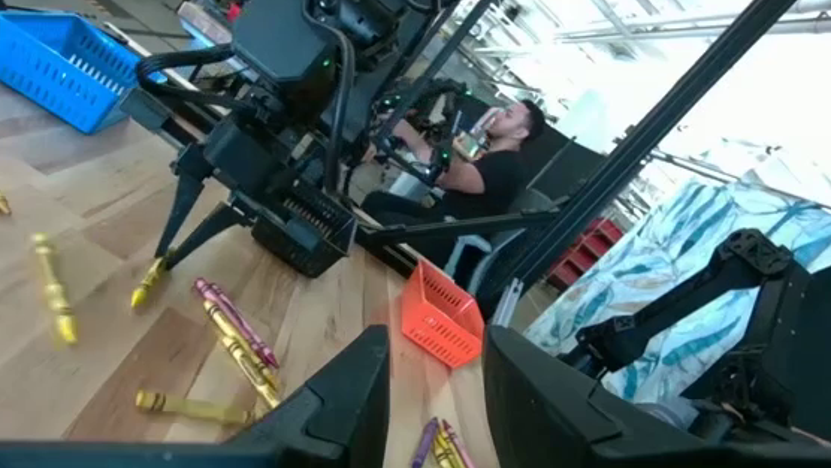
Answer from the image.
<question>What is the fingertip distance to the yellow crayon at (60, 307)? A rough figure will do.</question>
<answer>Roughly 29 centimetres.</answer>
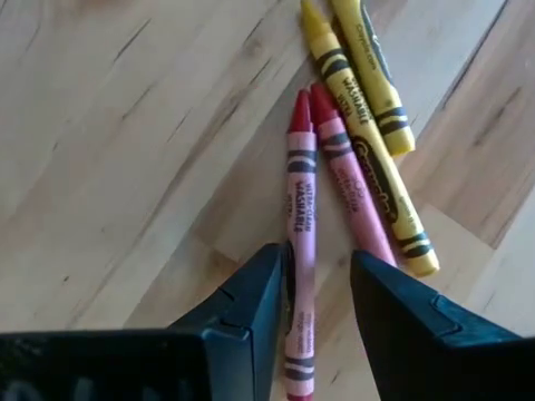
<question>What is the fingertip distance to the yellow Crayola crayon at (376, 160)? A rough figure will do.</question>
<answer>Roughly 3 centimetres.</answer>
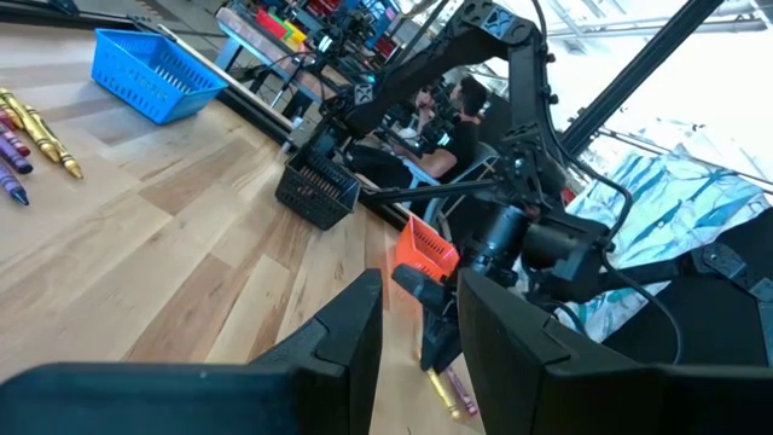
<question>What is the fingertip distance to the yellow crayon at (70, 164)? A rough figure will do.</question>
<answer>Roughly 36 centimetres.</answer>
